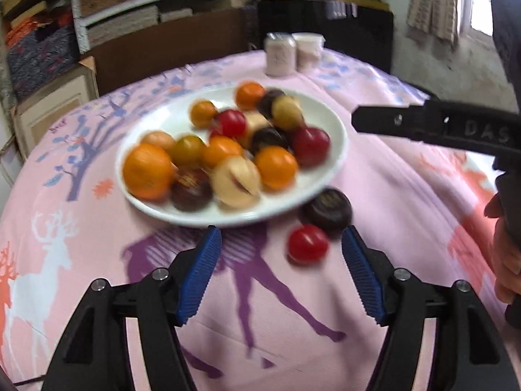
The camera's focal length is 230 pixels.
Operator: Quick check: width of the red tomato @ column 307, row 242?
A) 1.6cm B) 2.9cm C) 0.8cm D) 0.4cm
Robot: B
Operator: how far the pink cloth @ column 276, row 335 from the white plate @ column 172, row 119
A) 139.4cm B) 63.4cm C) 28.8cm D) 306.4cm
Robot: C
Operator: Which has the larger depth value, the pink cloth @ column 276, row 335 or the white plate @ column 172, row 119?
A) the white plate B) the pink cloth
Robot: A
